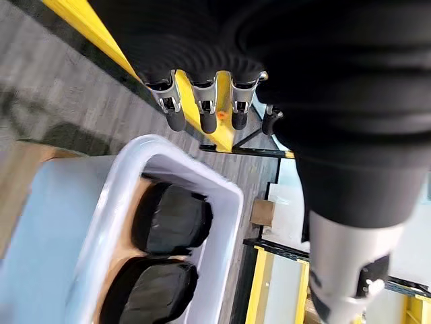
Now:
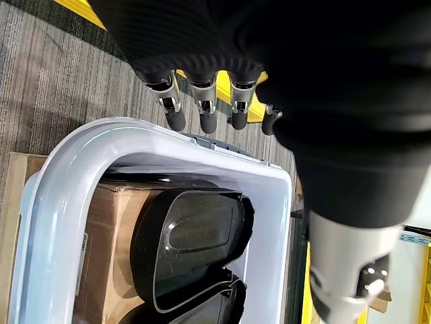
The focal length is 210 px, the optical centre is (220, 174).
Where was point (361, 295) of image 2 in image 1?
on the gripper
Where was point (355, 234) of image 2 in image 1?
on the gripper
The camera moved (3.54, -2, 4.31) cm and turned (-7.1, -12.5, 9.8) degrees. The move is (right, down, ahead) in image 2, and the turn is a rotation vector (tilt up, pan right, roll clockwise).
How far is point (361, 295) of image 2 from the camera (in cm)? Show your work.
Match in image 1: it moves with the camera, so can't triangulate
Depth ≈ 6.8 cm
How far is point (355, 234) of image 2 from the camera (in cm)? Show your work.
Match in image 1: it moves with the camera, so can't triangulate
Depth ≈ 6.1 cm
